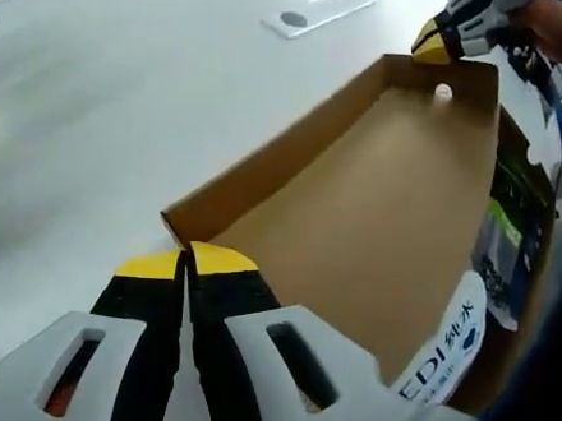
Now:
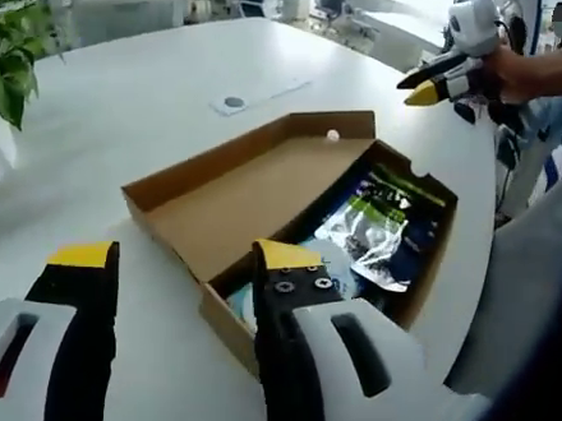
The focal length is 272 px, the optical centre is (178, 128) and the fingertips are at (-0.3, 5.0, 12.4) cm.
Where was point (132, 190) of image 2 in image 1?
[175, 217]
